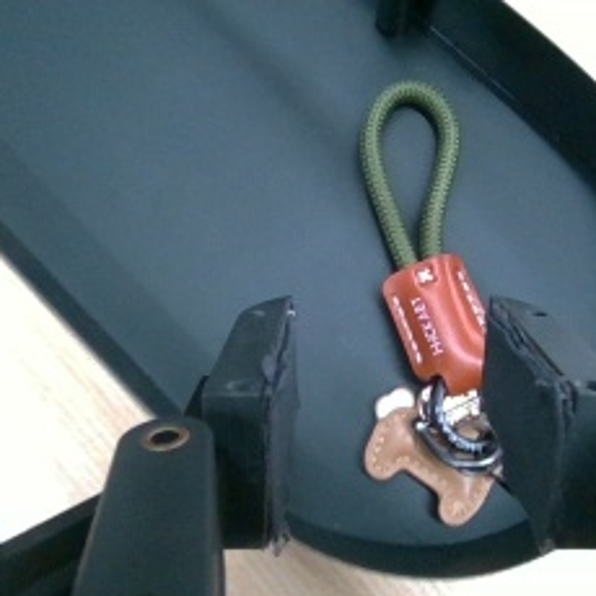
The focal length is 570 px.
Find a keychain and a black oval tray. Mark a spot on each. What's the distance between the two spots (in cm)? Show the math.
Keychain: pixel (426, 351), depth ≈ 16.2 cm
Black oval tray: pixel (117, 167), depth ≈ 18.3 cm
Difference across the image ≈ 11.3 cm
Depth difference = 18.3 - 16.2 = 2.1 cm
Total distance = sqrt(difference across the image^2 + depth difference^2) = sqrt(11.3^2 + 2.1^2) = 11.5 cm
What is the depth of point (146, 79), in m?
0.190
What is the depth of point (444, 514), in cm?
16.1
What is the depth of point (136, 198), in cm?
18.1
